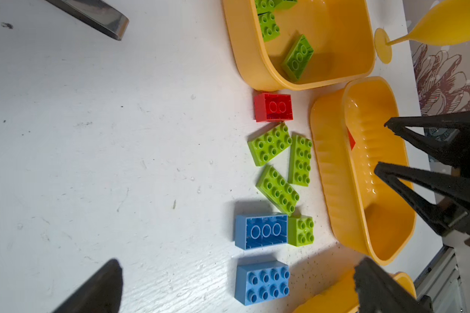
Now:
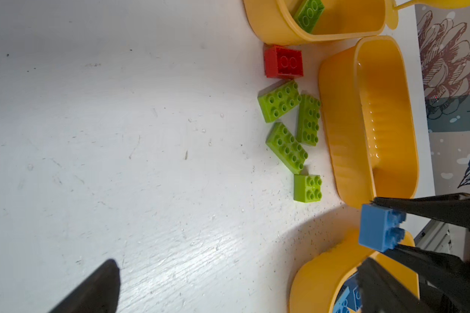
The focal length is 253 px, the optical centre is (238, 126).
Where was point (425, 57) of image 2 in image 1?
[422, 87]
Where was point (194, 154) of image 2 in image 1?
[183, 202]
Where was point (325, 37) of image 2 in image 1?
[308, 85]
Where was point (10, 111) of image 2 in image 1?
[3, 174]
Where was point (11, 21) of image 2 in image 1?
[9, 90]
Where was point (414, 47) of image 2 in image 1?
[409, 79]
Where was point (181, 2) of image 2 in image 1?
[171, 58]
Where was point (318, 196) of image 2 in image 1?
[310, 239]
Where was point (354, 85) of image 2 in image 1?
[343, 128]
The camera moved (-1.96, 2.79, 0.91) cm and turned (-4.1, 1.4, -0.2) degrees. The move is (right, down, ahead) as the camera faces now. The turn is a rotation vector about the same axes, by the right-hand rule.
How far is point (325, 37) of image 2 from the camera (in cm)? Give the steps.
Same point in image 1: (308, 85)
Lens distortion: small, but non-square pixels can throw off triangulation
Depth by eye ≈ 28.1 cm
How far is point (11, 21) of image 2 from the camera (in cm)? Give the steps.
Same point in image 1: (9, 90)
Lens distortion: small, but non-square pixels can throw off triangulation
Depth by eye ≈ 17.3 cm
